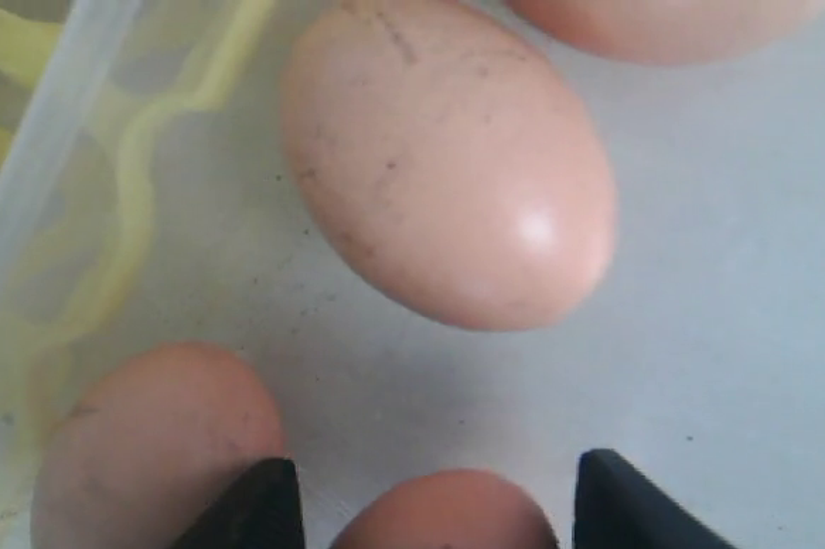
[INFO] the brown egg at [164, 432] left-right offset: left 0.05 m
